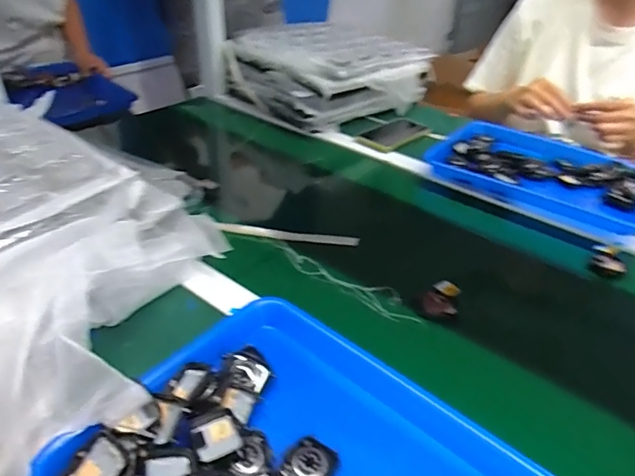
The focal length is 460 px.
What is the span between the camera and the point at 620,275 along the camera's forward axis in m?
0.572

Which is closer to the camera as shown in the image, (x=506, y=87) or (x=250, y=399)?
(x=250, y=399)

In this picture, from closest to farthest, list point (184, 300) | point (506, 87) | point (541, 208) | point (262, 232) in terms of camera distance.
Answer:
1. point (184, 300)
2. point (262, 232)
3. point (541, 208)
4. point (506, 87)

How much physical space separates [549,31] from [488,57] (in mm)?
124

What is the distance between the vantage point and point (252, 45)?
102.8cm

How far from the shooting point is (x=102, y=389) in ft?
1.137

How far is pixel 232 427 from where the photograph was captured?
36.0cm

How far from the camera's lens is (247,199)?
1555mm

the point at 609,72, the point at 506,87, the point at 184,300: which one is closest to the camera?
the point at 184,300

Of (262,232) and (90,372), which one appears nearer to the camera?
(90,372)

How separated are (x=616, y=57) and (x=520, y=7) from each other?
0.691ft

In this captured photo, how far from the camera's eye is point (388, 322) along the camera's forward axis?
498 mm

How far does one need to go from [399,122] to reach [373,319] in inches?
22.87

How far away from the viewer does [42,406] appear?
0.353 m

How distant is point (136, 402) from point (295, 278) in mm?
242

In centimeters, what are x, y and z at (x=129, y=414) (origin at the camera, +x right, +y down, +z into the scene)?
(-14.2, 13.3, 34.8)

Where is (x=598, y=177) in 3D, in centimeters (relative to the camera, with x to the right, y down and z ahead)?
(44.3, -9.5, 71.7)

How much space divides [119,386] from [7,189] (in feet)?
0.692

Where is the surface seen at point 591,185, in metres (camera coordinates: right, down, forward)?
(0.429, -0.083, 0.713)

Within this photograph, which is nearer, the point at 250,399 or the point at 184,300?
the point at 250,399

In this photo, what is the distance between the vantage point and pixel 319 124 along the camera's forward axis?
2.911 feet

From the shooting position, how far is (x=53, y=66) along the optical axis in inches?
45.70

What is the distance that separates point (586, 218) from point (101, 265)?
63.6cm
